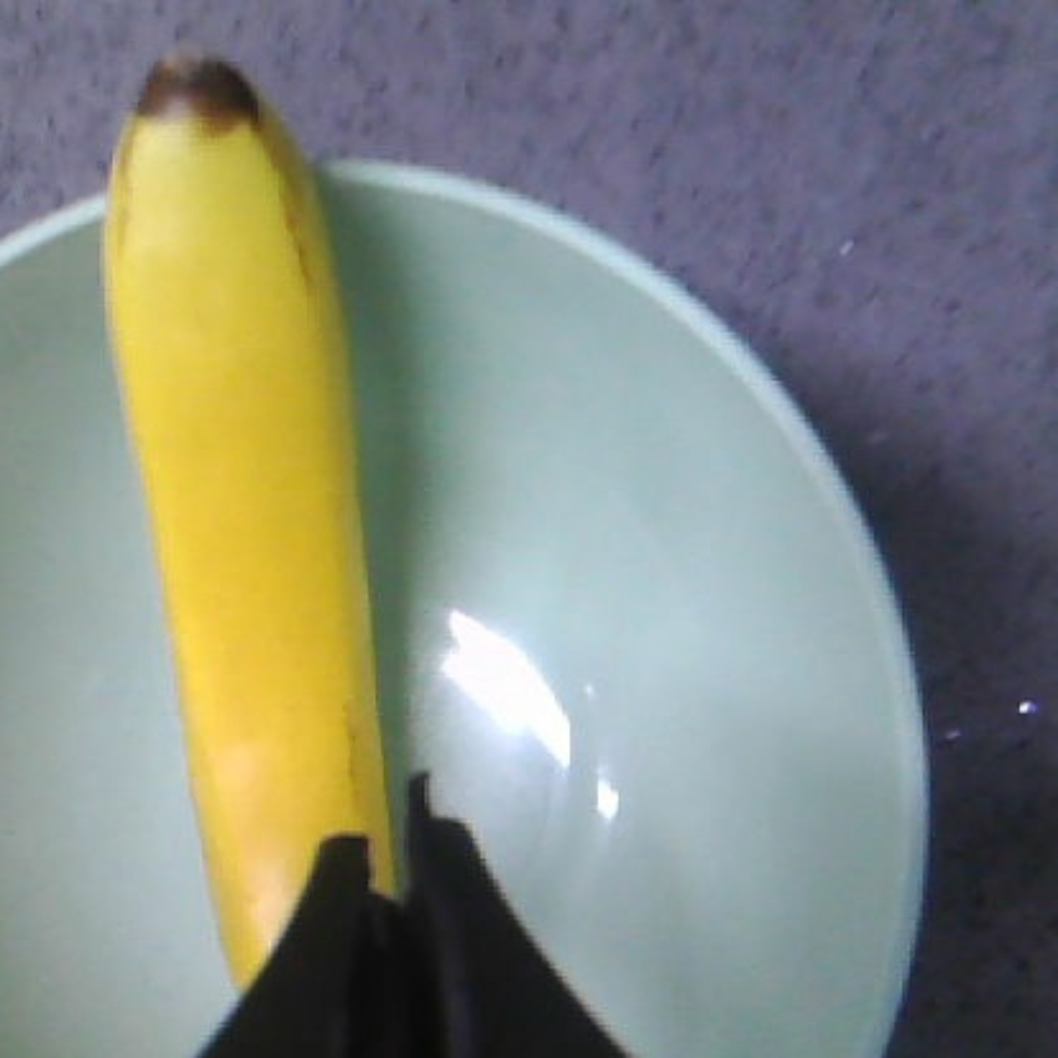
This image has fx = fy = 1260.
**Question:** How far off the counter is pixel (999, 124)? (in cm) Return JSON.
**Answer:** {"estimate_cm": 0.0}

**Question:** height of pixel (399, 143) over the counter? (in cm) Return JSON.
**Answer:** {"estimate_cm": 0.0}

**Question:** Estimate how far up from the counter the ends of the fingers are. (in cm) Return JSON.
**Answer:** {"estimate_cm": 17.0}

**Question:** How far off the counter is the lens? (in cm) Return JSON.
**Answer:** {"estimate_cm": 28.9}

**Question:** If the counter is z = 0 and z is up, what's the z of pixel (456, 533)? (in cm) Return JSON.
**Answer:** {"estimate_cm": 1.6}

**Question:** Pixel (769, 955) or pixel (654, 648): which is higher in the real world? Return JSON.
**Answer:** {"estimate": "pixel (769, 955)"}

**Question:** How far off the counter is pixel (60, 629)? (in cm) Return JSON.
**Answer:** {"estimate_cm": 3.0}

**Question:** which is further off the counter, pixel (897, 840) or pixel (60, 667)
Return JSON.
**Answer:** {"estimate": "pixel (897, 840)"}

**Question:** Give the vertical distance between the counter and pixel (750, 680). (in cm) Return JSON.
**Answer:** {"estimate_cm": 5.1}

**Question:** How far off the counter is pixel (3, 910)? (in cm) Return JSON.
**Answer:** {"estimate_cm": 4.0}

